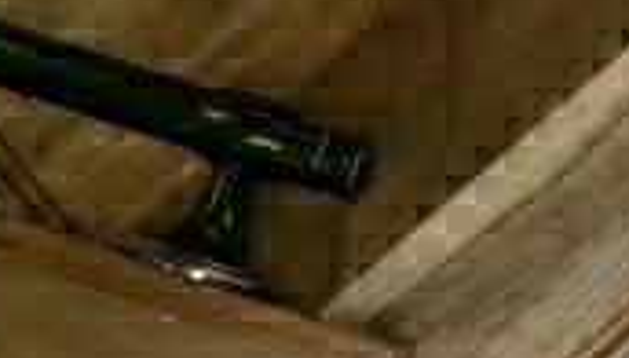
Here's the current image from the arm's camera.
(1) What is the depth separation between point (126, 264) and point (506, 301), the farther of the two? Use a full sentence.
Solution: Compared with point (126, 264), point (506, 301) is farther from the lens by 80 millimetres.
(2) What is the depth separation between point (371, 162) and point (411, 228), the farther of the two? Use a full sentence.
Solution: Compared with point (371, 162), point (411, 228) is farther from the lens by 57 millimetres.
(3) What is the depth separation between point (265, 169) and point (34, 166), the farther of the two? Use a full sentence.
Solution: Compared with point (265, 169), point (34, 166) is farther from the lens by 81 millimetres.
(4) In this picture, how far from the camera is point (568, 348)? Use a full sentence.
Solution: Along the camera's viewing axis, point (568, 348) is 418 millimetres out.
(5) How long would a straight line from point (506, 301) to point (568, 348) be? Use a full sentence.
Solution: The distance of point (506, 301) from point (568, 348) is about 29 millimetres.
(6) What's the distance between point (371, 162) and point (126, 264)? Use a full sentence.
Solution: The distance of point (371, 162) from point (126, 264) is about 86 millimetres.
